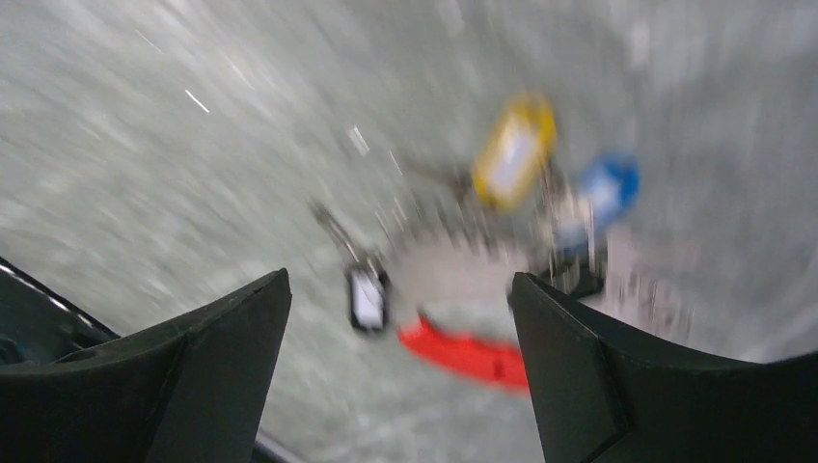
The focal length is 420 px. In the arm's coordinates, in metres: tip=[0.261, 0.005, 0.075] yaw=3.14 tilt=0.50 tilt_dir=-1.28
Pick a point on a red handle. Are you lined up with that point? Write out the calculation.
Red handle: at (481, 361)
Spot straight below the gripper: (425, 218)
Error right in the picture ≈ 0.032 m
Error up in the picture ≈ -0.084 m
Picture right, in the arm's axes = (cos(yaw), sin(yaw)) = (cos(3.14), sin(3.14)) = (-1.000, 0.002)
Picture up, in the arm's axes = (-sin(yaw), cos(yaw)) = (-0.002, -1.000)
Move = error right * picture right + error up * picture up = 0.032 * (-1.000, 0.002) + (-0.084) * (-0.002, -1.000) = (-0.032, 0.084) m
New position = tip + move = (0.261, 0.005) + (-0.032, 0.084) = (0.229, 0.089) m
Distance to move = sqrt((-0.032)^2 + 0.084^2) = 0.090 m
Lined up (within 0.02 m)? 0.090 >= 0.02, so no
